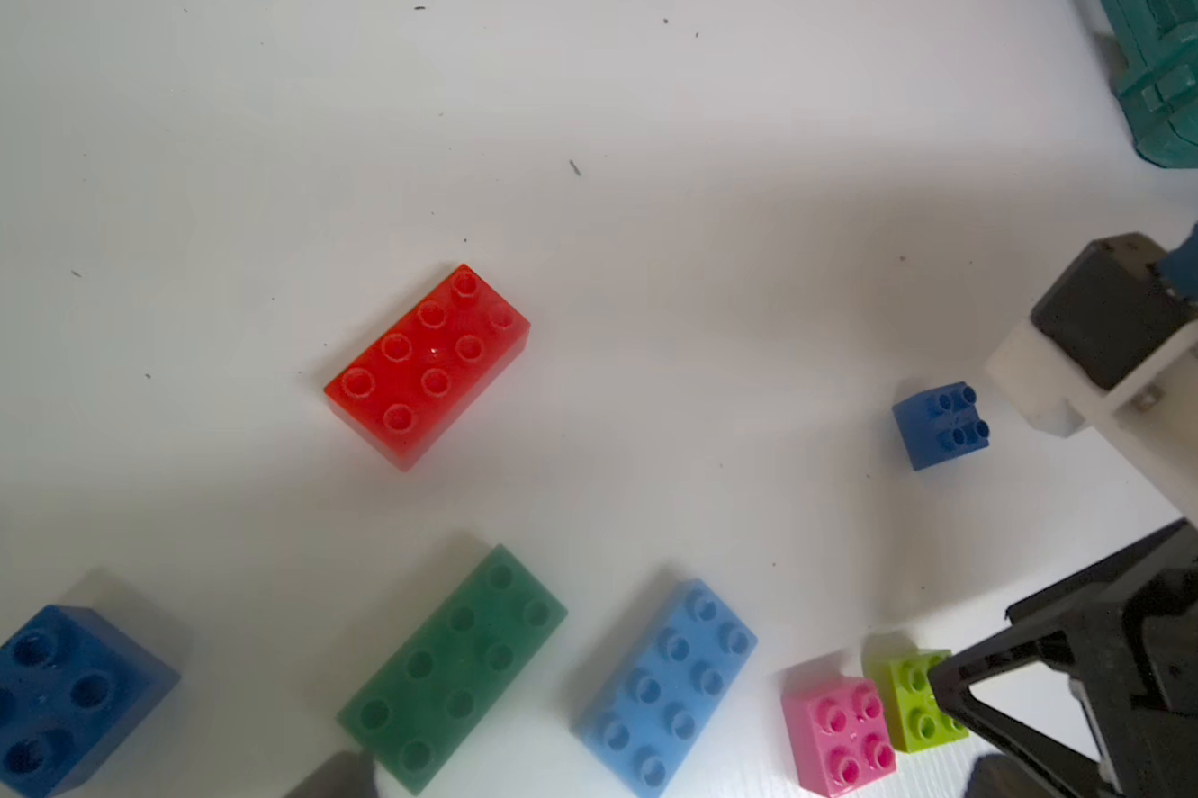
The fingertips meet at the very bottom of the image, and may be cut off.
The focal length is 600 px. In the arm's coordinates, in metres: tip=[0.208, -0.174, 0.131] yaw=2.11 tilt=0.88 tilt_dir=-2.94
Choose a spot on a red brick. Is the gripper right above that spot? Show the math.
Red brick: at (430, 363)
Going straight down, the gripper lands at: (536, 726)
Gap right in the image ≈ -0.047 m
Gap up in the image ≈ 0.108 m
Image right, in the arm's axes = (cos(yaw), sin(yaw)) = (cos(2.11), sin(2.11)) = (-0.513, 0.858)
Image up, in the arm's axes = (-sin(yaw), cos(yaw)) = (-0.858, -0.513)
Move = gap right * image right + gap up * image up = -0.047 * (-0.513, 0.858) + 0.108 * (-0.858, -0.513) = (-0.069, -0.096) m
New position = tip + move = (0.208, -0.174) + (-0.069, -0.096) = (0.139, -0.270) m
Length of the move = sqrt((-0.069)^2 + (-0.096)^2) = 0.118 m
Lined up (within 0.02 m)? 0.118 >= 0.02, so no
